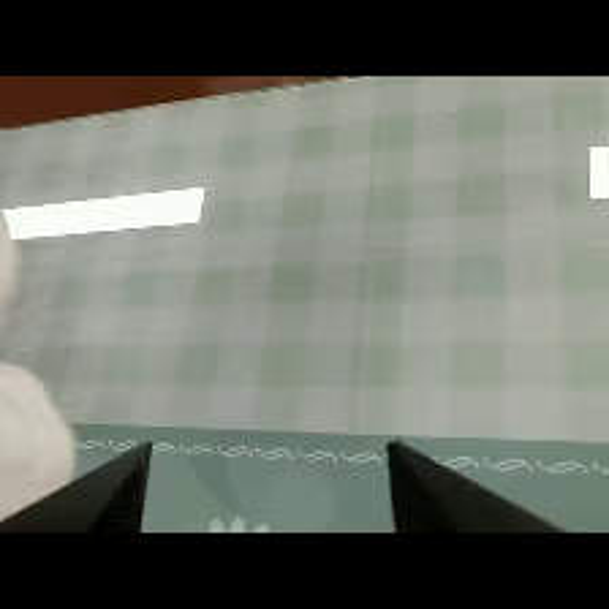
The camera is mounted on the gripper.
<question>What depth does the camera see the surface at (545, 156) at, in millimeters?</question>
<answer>around 532 mm</answer>
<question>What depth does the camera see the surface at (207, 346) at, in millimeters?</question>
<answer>around 569 mm</answer>
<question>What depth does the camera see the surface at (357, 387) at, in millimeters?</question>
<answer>around 510 mm</answer>
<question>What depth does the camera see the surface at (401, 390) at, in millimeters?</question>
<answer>around 498 mm</answer>
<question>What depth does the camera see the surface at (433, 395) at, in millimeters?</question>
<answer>around 488 mm</answer>
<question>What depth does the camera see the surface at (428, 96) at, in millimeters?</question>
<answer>around 593 mm</answer>
